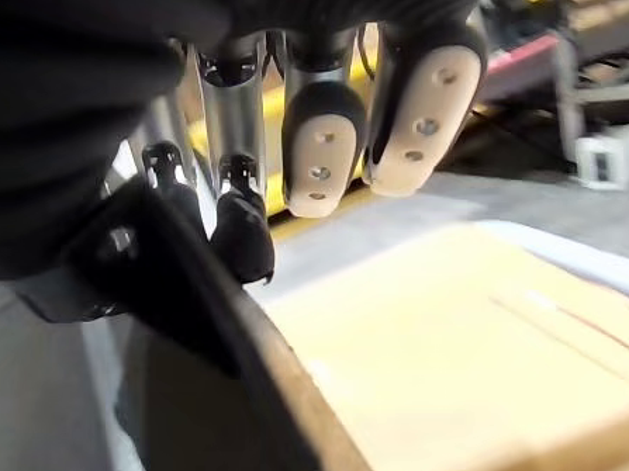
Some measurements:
Prompt: Need to know the nearer one: the spot at pixel <439, 94> or the spot at pixel <169, 369>.
Response: the spot at pixel <169, 369>

Prompt: Need to know the nearer one: the spot at pixel <183, 450> or the spot at pixel <622, 175>.
Response: the spot at pixel <183, 450>

Prompt: Need to know the nearer one: the spot at pixel <42, 280> or the spot at pixel <299, 470>.
Response: the spot at pixel <299, 470>

